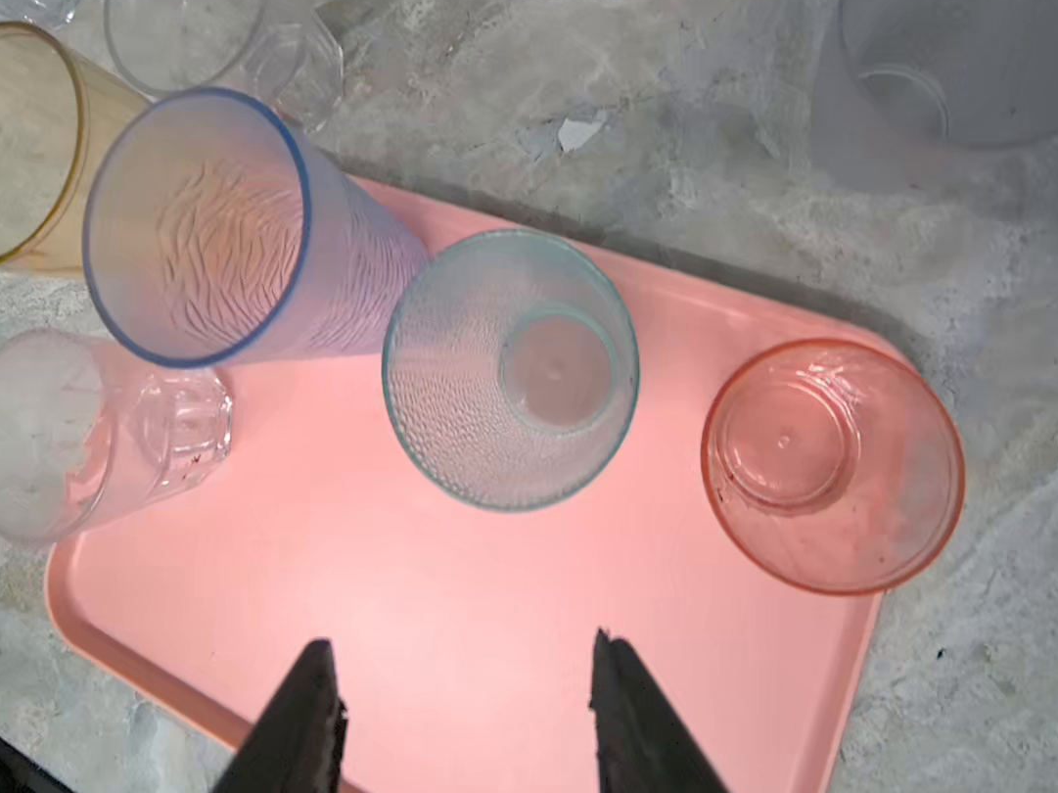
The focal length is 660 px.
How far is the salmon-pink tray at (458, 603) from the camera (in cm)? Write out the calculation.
Real span ~ 30.5 cm
Opposite edges: (212, 475), (861, 665)
Span in pixels = sqrt((861 - 212)**2 + (665 - 475)**2) = 676 px
Distance = focal length * real span / span in pixels = 660 * 30.5 / 676 = 29.8 cm
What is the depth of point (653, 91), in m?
0.313
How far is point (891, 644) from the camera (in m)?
0.266
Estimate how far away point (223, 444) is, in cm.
34.5
